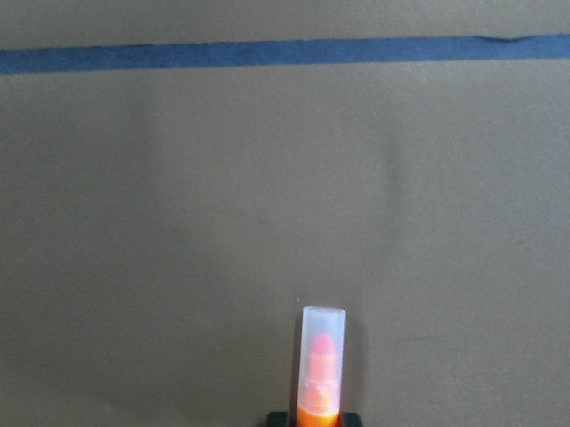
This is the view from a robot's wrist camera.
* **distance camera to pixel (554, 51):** 16.8 cm
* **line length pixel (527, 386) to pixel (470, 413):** 2.4 cm
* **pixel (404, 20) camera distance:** 16.9 cm
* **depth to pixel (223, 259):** 16.3 cm
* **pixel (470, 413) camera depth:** 15.8 cm
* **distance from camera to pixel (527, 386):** 15.9 cm
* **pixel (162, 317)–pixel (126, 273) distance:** 2.2 cm
